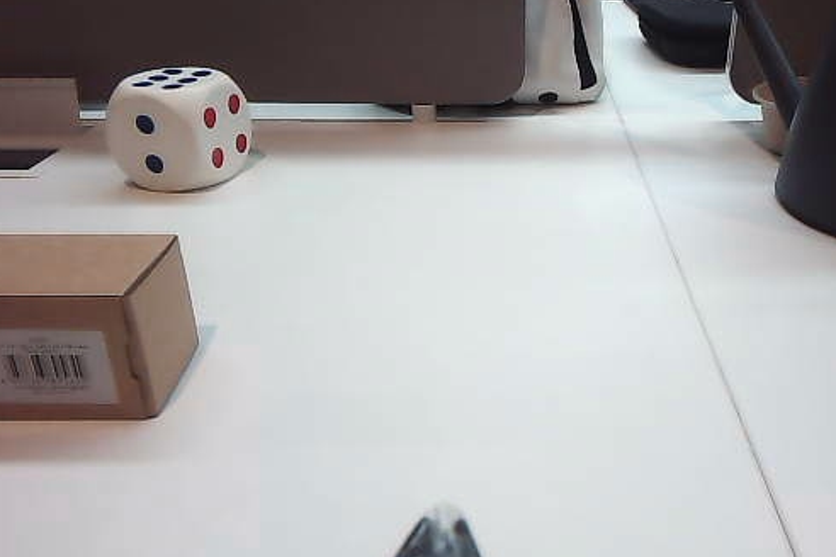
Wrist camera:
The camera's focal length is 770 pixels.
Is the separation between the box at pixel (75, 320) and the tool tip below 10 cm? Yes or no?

no

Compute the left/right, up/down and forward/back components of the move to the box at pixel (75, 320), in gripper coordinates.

left by 18.9 cm, then down by 13.5 cm, then forward by 20.3 cm

